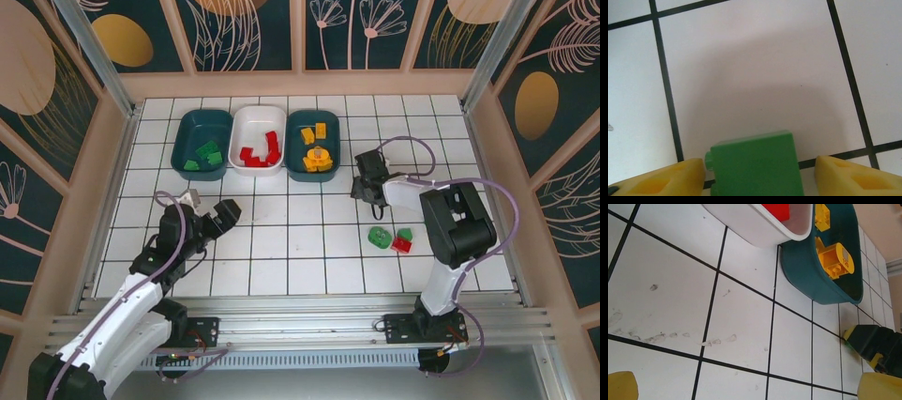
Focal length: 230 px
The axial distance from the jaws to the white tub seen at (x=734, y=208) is 0.20m.
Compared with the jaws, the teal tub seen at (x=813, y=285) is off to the right.
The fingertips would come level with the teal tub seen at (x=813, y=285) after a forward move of 0.24m.
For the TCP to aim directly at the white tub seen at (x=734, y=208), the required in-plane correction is 0.01m left and 0.05m up.
